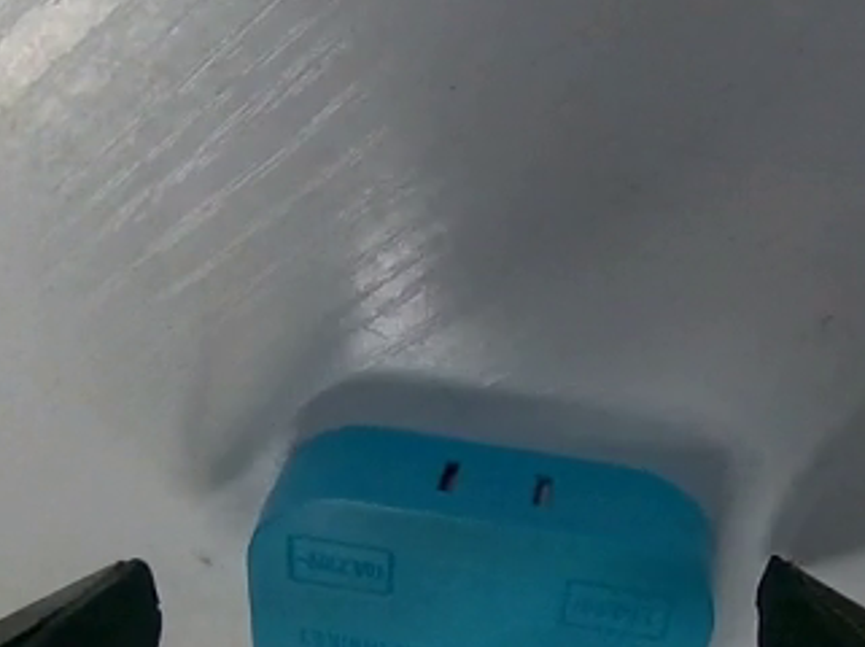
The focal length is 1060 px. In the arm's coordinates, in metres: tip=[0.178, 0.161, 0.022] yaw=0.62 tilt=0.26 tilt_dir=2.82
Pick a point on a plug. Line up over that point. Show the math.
Plug: at (483, 610)
Where the gripper would land: (452, 595)
Offset right in the picture: about 0.005 m
Offset up in the picture: about 0.002 m
Picture right, in the arm's axes = (cos(yaw), sin(yaw)) = (cos(0.62), sin(0.62)) = (0.814, 0.581)
Picture up, in the arm's axes = (-sin(yaw), cos(yaw)) = (-0.581, 0.814)
Move = offset right * picture right + offset up * picture up = 0.005 * (0.814, 0.581) + 0.002 * (-0.581, 0.814) = (0.003, 0.005) m
New position = tip + move = (0.178, 0.161) + (0.003, 0.005) = (0.181, 0.166) m
Length of the move = sqrt(0.003^2 + 0.005^2) = 0.006 m
Already lined up (within 0.02 m)? 0.006 < 0.02, so yes
